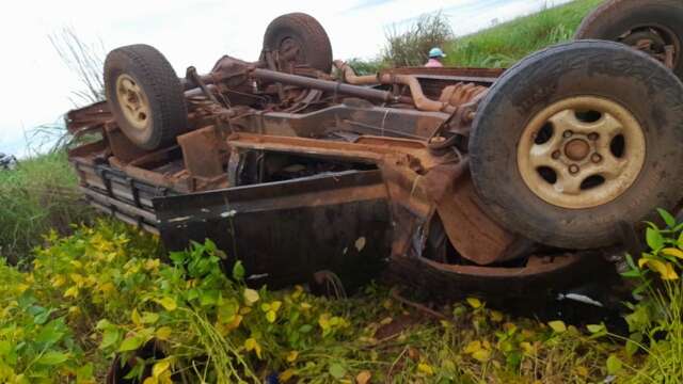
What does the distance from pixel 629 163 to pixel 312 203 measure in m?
1.17

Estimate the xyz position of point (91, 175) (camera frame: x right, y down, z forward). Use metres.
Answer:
(-1.98, -0.13, 4.20)

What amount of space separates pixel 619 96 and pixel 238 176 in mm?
1843

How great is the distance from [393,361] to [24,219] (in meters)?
4.67

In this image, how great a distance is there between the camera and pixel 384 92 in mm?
3270

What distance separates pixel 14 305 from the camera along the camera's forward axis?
106 inches

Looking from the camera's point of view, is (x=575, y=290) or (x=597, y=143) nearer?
(x=597, y=143)

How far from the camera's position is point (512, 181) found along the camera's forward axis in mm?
1811

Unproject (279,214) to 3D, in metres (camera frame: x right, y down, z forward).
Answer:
(-0.26, 0.10, 2.22)

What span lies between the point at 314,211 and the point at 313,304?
0.56m

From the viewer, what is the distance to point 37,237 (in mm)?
5465

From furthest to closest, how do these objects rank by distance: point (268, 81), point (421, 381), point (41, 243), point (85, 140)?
1. point (85, 140)
2. point (41, 243)
3. point (268, 81)
4. point (421, 381)

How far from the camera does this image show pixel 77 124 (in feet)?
13.2

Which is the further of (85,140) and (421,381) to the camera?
(85,140)

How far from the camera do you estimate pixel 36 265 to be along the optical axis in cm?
346

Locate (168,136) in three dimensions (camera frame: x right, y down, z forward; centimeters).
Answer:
(-112, -36, 342)

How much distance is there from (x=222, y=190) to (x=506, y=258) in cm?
118

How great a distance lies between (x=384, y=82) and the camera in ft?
11.5

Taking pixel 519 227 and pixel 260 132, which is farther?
pixel 260 132

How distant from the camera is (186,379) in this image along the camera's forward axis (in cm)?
217

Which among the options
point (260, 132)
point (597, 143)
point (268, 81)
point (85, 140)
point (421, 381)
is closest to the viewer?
point (597, 143)

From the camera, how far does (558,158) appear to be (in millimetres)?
1828

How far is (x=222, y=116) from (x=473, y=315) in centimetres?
185
